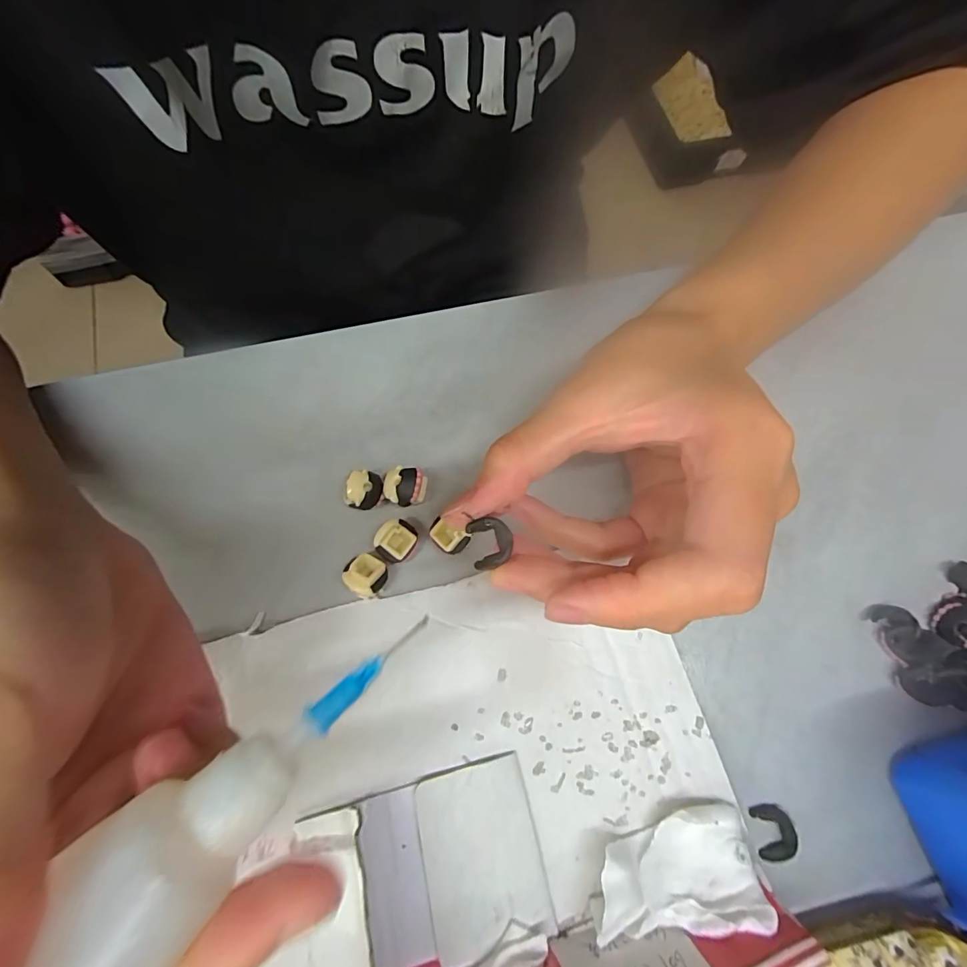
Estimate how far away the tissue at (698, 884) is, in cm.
14.8
